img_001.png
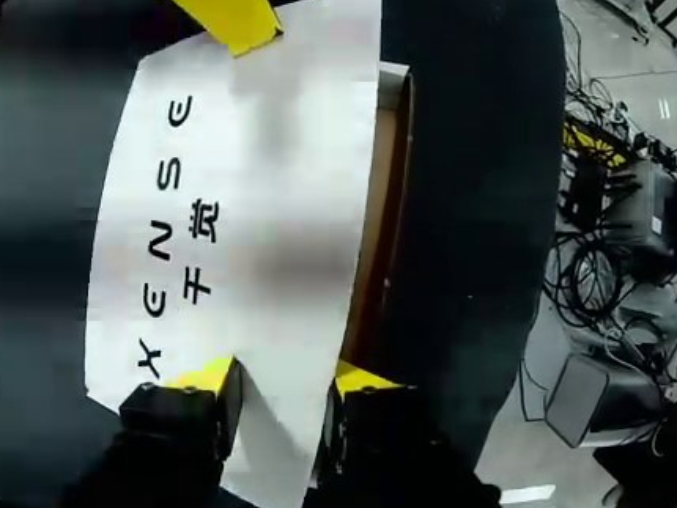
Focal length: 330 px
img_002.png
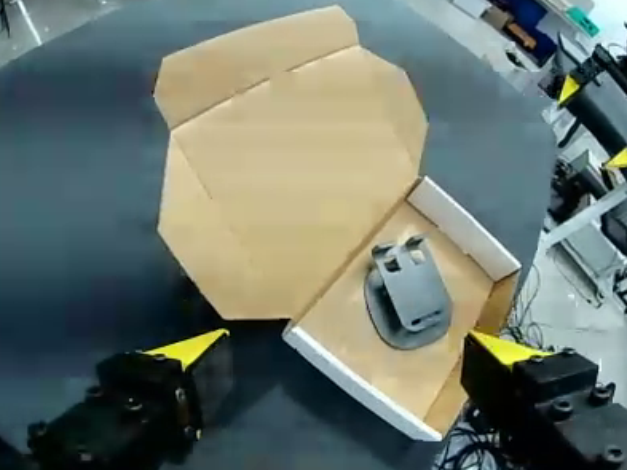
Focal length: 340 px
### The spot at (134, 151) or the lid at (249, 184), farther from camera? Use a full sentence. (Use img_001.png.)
Between the spot at (134, 151) and the lid at (249, 184), the greater distance from the camera belongs to the spot at (134, 151).

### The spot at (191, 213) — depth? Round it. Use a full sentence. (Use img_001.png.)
In camera coordinates, the spot at (191, 213) has a depth of 10 cm.

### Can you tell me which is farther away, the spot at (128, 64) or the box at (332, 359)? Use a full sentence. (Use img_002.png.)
Of the pair the spot at (128, 64) and the box at (332, 359), the one farther out is the spot at (128, 64).

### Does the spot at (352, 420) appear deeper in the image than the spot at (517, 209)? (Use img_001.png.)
No.

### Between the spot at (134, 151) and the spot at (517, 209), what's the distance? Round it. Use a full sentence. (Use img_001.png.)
As the crow flies, the spot at (134, 151) to the spot at (517, 209) is 19 cm.

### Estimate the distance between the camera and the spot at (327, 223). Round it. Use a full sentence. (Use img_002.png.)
The spot at (327, 223) appears at a camera distance of 24 cm.

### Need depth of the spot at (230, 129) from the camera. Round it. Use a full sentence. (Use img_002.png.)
The estimated depth of the spot at (230, 129) from the camera is 19 cm.

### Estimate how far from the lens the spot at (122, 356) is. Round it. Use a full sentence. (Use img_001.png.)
The z-distance from the camera to the spot at (122, 356) is 12 cm.

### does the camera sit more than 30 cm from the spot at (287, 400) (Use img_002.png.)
No.

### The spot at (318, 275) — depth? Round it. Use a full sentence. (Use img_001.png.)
The spot at (318, 275) lies at roughly 9 cm from the camera.

